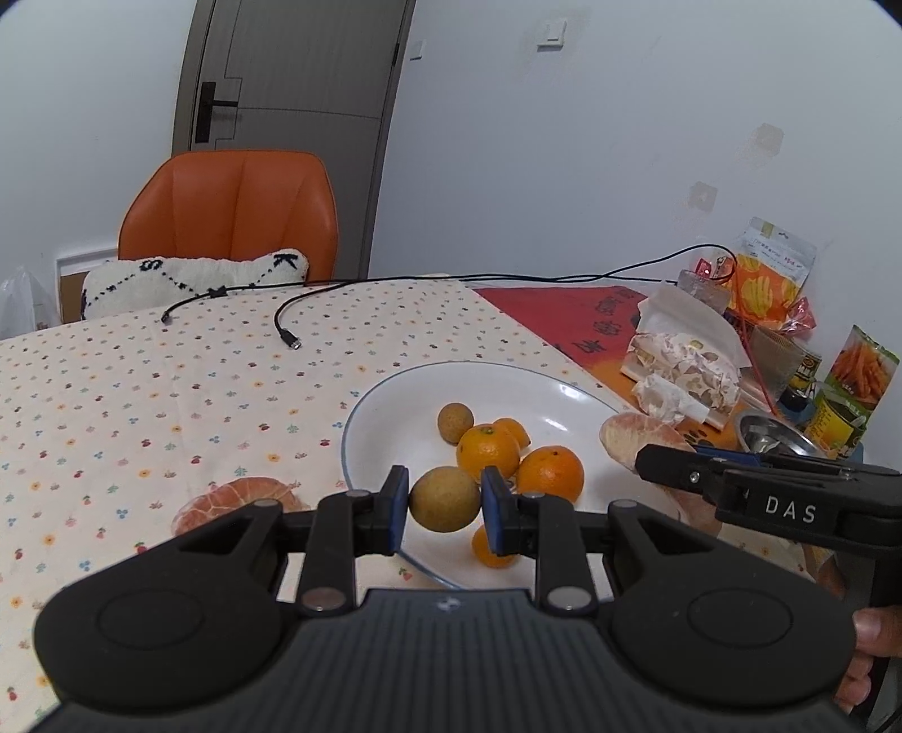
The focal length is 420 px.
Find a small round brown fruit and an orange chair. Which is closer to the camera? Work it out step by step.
Small round brown fruit: at (444, 498), depth ≈ 14.4 cm
Orange chair: at (231, 209), depth ≈ 75.0 cm
Comparison: 14.4 < 75.0
Answer: small round brown fruit
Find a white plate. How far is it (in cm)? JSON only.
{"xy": [395, 389], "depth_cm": 28.0}
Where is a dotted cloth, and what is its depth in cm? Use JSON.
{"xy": [141, 384], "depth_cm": 27.7}
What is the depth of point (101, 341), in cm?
31.3
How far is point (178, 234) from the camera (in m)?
0.706
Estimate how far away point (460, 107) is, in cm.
120.6
